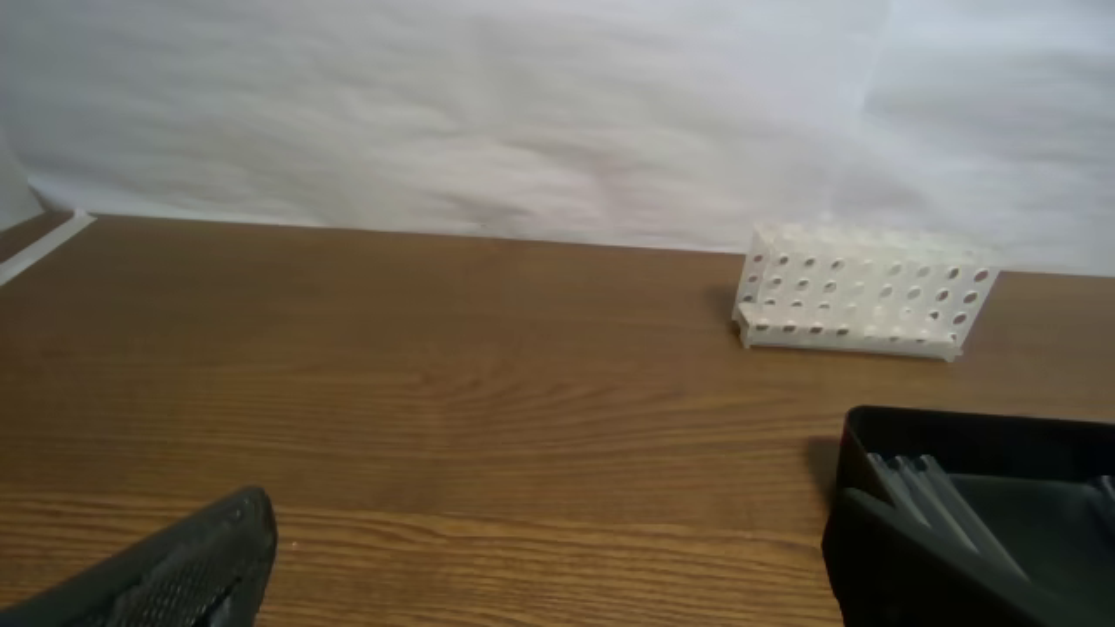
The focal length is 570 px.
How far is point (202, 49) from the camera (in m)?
0.550
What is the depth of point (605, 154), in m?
0.584
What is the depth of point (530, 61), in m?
0.539
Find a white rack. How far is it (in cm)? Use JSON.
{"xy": [868, 289], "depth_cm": 43.8}
